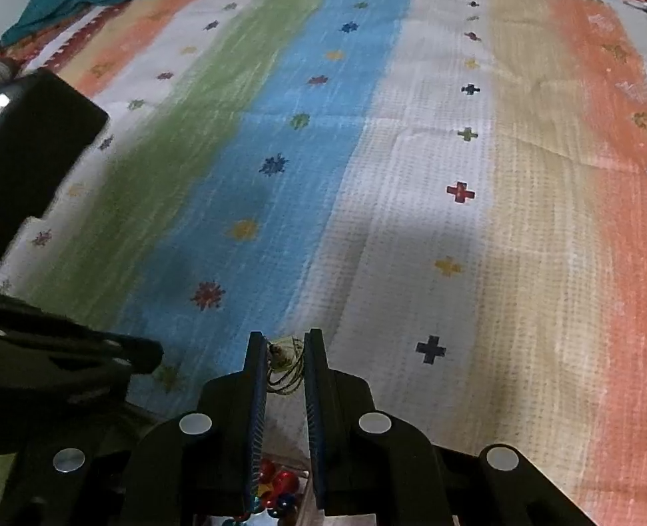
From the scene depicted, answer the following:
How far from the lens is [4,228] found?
7.8cm

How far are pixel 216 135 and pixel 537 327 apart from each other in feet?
0.959

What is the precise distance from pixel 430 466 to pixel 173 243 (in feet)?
0.837

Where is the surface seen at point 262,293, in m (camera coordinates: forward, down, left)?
(0.254, 0.019, 0.038)

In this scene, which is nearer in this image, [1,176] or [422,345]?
[1,176]

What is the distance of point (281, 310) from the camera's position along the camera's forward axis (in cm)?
24.6

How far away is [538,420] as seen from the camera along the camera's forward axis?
0.617 ft

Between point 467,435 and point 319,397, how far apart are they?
0.139m

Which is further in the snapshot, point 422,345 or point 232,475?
point 422,345

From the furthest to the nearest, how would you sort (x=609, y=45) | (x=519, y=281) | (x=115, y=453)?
(x=609, y=45), (x=519, y=281), (x=115, y=453)

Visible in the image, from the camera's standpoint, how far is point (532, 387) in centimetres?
19.8

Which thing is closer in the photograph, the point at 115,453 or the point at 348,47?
the point at 115,453

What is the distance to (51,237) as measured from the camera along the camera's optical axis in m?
0.300

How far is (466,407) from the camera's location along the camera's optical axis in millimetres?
199

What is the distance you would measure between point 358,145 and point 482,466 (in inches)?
10.70

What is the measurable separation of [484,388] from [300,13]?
46.5 centimetres

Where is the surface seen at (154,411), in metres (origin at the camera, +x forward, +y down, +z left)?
(0.219, 0.089, 0.099)

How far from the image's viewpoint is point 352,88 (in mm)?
347

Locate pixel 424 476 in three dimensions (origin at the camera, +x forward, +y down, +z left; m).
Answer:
(0.065, 0.038, -0.019)

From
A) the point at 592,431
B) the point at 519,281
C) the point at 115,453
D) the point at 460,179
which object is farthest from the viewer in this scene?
the point at 460,179

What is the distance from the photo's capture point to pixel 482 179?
0.898 feet

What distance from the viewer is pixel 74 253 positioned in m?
0.285
